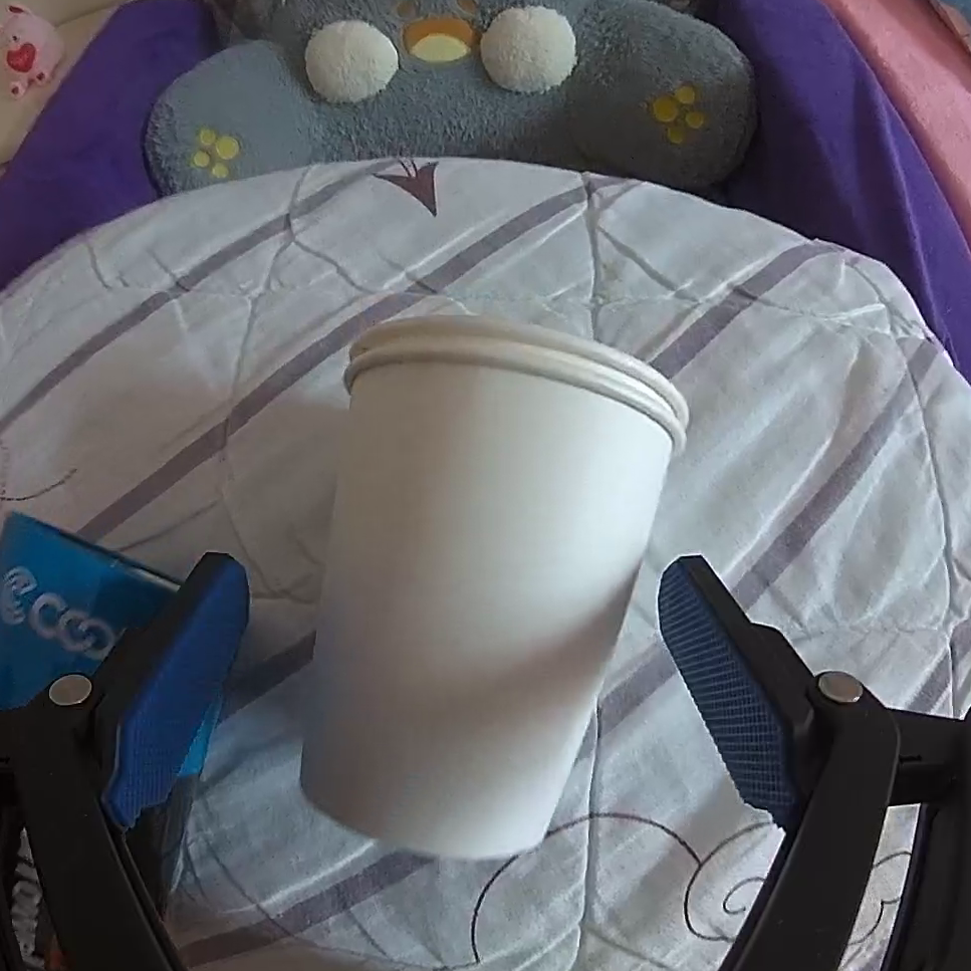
The span of the white paper cup from edge to edge is 0.055 metres.
The white paper cup is at a depth of 0.099 metres.
